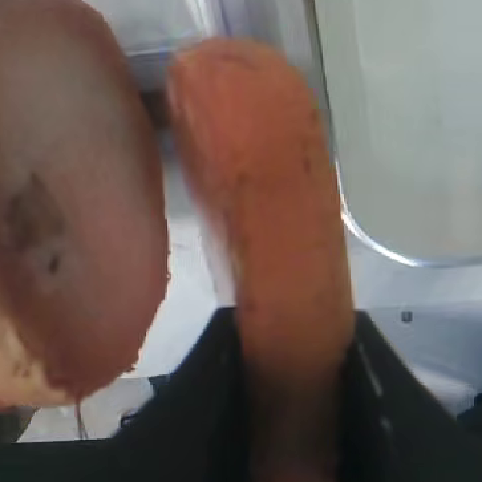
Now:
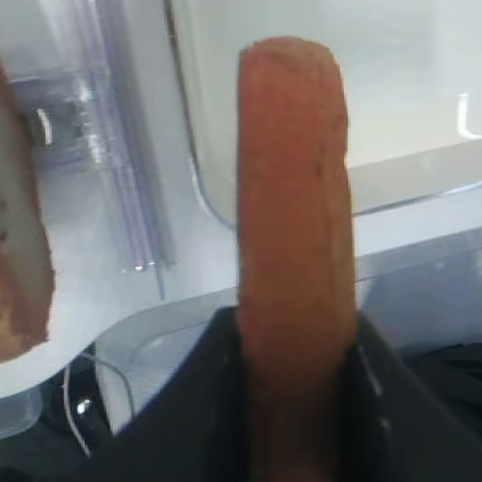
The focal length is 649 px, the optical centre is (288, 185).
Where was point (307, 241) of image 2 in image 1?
moved
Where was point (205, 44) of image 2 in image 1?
[367, 9]
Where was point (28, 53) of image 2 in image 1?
[157, 21]
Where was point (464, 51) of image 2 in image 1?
out of view
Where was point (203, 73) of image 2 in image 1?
[364, 47]
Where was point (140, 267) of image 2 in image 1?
hidden
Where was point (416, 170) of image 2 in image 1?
out of view
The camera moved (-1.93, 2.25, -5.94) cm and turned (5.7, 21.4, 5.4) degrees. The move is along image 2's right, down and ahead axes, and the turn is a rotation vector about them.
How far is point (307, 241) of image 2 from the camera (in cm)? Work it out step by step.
Match in image 1: it moved, so can't triangulate
Depth by eye ≈ 9.3 cm
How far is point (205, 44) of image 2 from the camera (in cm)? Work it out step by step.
Match in image 1: (367, 9)
Lens distortion: small
Without the rotation = (367, 9) rotated by (-5.7, -21.4, -5.4) degrees = (107, 78)
Shift in x = 107 - 205 = -98 px
Pixels from centre = 107 - 288 = -181 px
Depth = (focal length * move right - pixels from centre * move ahead) / shift = (649 * (-1.93) - (-181) * (-5.94)) / (-98) = (-1252.57 - 1075.14) / (-98) = -2327.71 / (-98) = 23.8 cm
